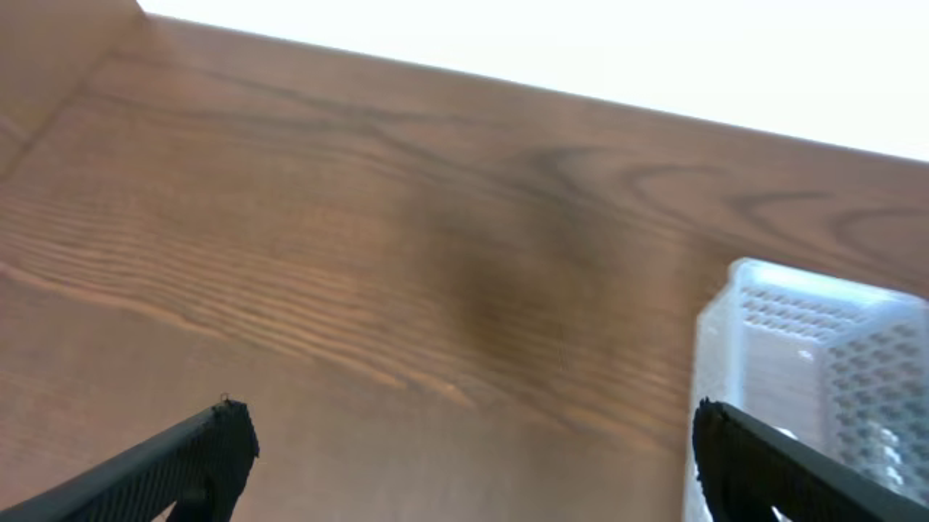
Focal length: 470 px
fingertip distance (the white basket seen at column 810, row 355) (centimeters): 41.7
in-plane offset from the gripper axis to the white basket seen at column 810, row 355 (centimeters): right 28.8, then down 17.2
